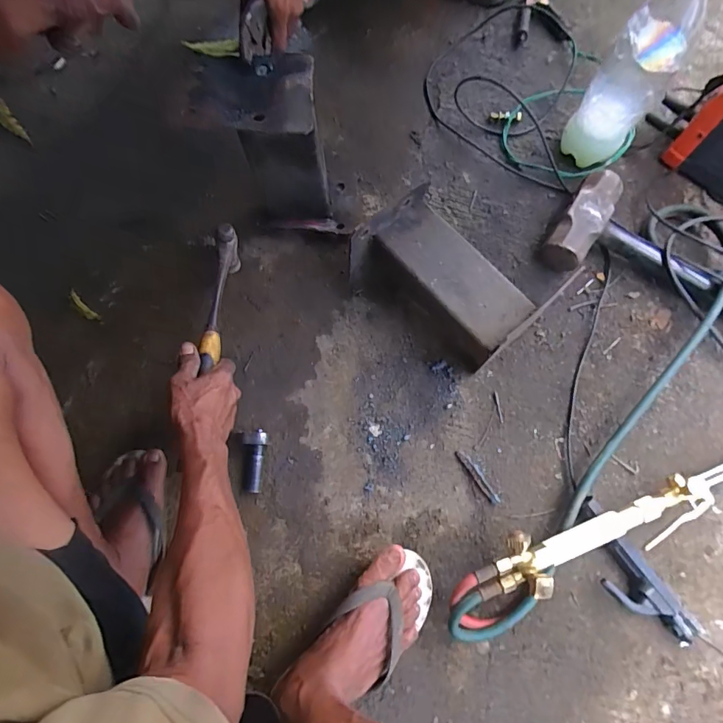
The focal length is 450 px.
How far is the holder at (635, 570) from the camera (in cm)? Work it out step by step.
Endpoints: (579, 514), (691, 643)
Real size ≈ 21.5 cm
Size in the image = √((691 − 579)² + (643 − 514)²) = 171 px
Distance from the camera = focal length × real size / size in the image = 450 × 21.5 / 171 = 56.6 cm
